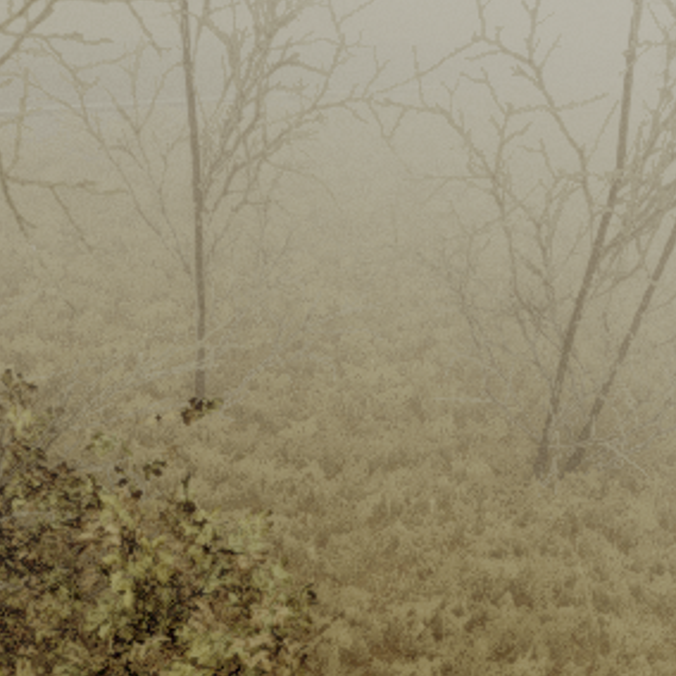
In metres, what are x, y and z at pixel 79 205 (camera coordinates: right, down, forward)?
(-4.82, -2.59, 16.30)

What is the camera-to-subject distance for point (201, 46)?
30499mm

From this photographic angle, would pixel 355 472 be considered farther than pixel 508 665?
Yes

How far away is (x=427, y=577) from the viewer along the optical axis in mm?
9033

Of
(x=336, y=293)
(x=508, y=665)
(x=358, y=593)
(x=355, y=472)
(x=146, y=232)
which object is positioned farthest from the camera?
(x=146, y=232)

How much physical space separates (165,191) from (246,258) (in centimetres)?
399

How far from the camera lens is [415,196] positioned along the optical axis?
19757mm

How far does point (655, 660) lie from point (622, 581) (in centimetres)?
96

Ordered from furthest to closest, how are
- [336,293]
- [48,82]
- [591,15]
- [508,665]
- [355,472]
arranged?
[591,15], [48,82], [336,293], [355,472], [508,665]

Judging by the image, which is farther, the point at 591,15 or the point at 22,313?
the point at 591,15

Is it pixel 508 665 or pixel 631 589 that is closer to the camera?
pixel 508 665

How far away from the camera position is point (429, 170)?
21.9 meters

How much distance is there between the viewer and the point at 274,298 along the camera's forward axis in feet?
47.3

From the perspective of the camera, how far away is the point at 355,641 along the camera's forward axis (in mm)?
8139

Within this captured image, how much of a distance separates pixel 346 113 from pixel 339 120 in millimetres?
323

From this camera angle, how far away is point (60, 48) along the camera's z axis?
1070 inches

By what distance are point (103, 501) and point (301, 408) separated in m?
6.67

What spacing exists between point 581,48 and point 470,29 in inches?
296

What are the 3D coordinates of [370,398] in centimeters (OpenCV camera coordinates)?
(58, 94, 1207)
